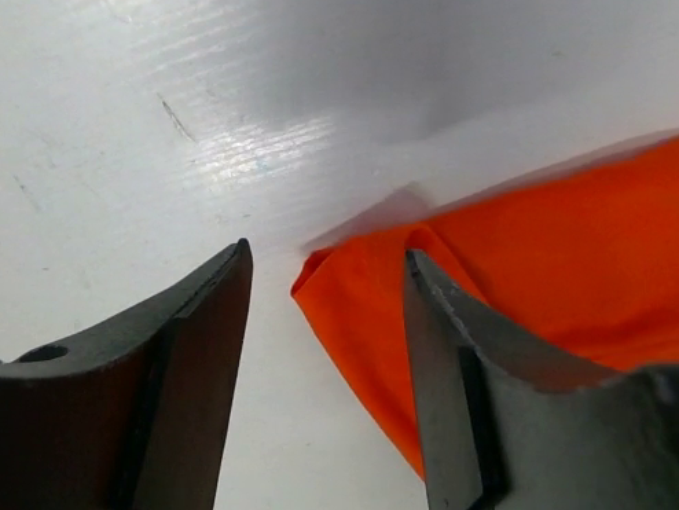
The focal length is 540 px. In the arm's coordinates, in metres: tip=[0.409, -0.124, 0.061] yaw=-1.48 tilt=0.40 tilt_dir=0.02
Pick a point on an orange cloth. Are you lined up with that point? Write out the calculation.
Orange cloth: at (646, 259)
Going straight down, the gripper lands at: (327, 182)
Offset right in the picture ≈ 0.123 m
Offset up in the picture ≈ -0.031 m
Picture right, in the arm's axes = (cos(yaw), sin(yaw)) = (cos(-1.48), sin(-1.48)) = (0.091, -0.996)
Picture up, in the arm's axes = (-sin(yaw), cos(yaw)) = (0.996, 0.091)
Move = offset right * picture right + offset up * picture up = 0.123 * (0.091, -0.996) + (-0.031) * (0.996, 0.091) = (-0.020, -0.125) m
Goal = tip + move = (0.409, -0.124) + (-0.020, -0.125) = (0.389, -0.249) m
Length of the move = sqrt((-0.020)^2 + (-0.125)^2) = 0.127 m
Lined up (within 0.02 m)? 0.127 >= 0.02, so no
